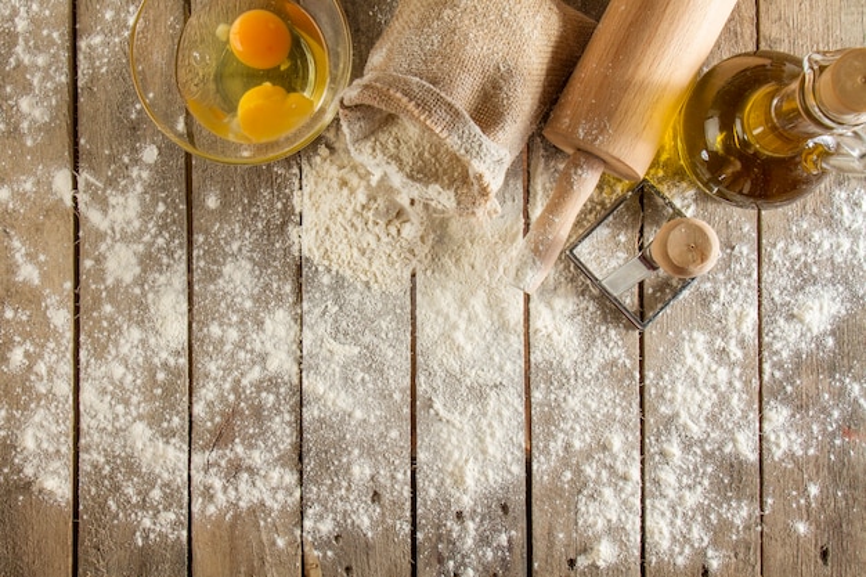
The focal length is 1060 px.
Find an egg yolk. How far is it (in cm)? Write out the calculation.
Pixel: (271, 112)
Edge pixels: (238, 118), (313, 104)
Span in pixels = √((313 - 238)² + (118 - 104)²) = 76 px
True span ≈ 4.2 cm
Distance from the camera = focal length × true span / span in pixels = 1060 × 4.2 / 76 = 58.6 cm
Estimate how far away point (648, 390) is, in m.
0.618
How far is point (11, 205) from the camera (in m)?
0.618
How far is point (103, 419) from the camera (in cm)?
61.7
